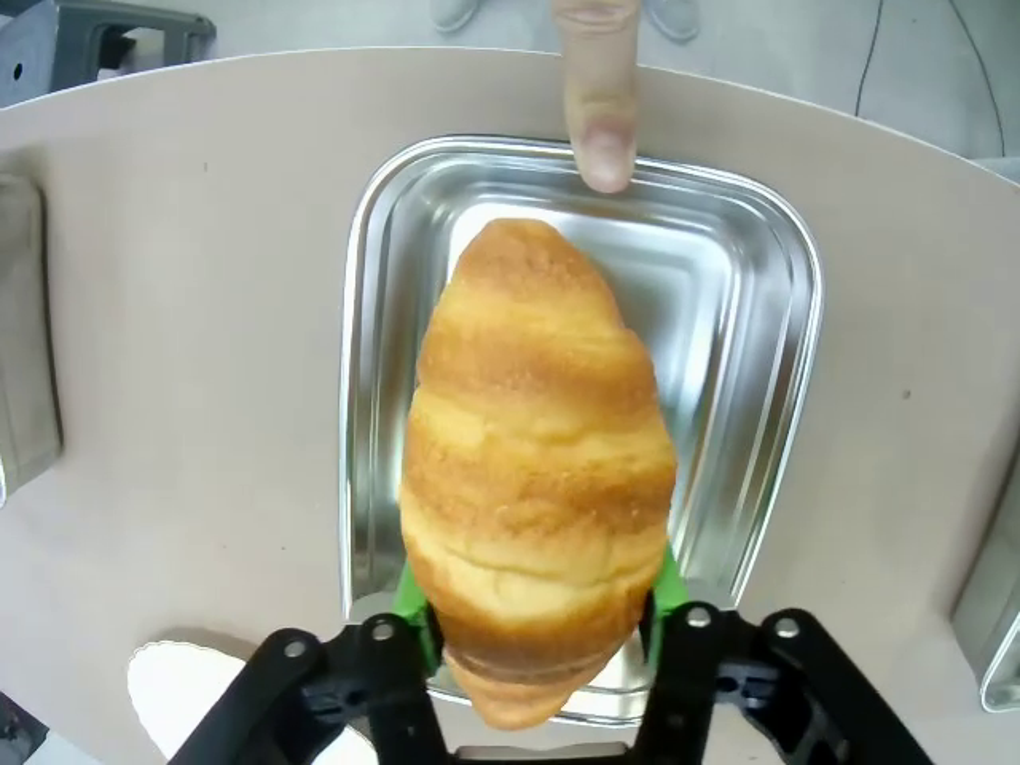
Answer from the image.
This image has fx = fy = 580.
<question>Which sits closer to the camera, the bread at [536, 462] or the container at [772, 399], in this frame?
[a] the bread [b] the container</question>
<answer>[a] the bread</answer>
